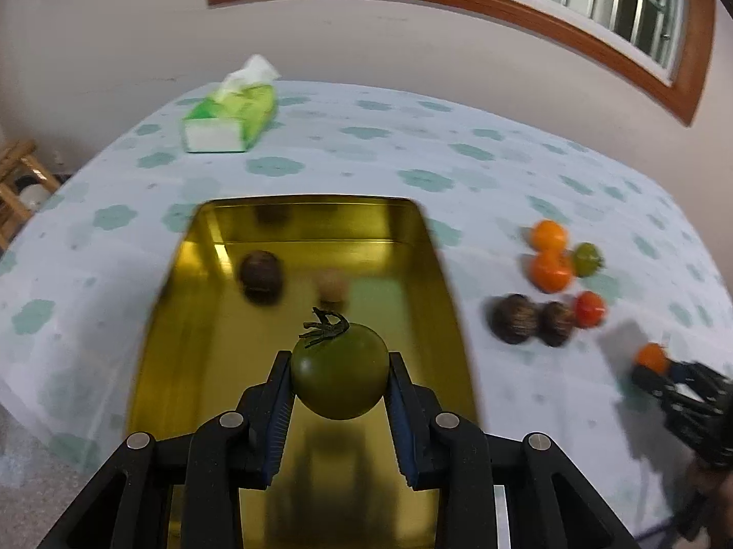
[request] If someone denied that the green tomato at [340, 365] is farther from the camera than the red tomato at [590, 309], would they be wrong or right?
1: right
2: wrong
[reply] 1: right
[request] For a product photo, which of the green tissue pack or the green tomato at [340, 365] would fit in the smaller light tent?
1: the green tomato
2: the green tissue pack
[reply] 1: the green tomato
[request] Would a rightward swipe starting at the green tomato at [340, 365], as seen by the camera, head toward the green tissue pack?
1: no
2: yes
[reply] 1: no
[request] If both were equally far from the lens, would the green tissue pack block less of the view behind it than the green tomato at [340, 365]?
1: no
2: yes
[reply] 1: no
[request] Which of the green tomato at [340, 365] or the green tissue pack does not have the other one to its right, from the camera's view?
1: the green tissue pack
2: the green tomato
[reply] 2: the green tomato
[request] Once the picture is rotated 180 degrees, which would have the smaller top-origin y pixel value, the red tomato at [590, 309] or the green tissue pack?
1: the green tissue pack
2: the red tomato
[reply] 2: the red tomato
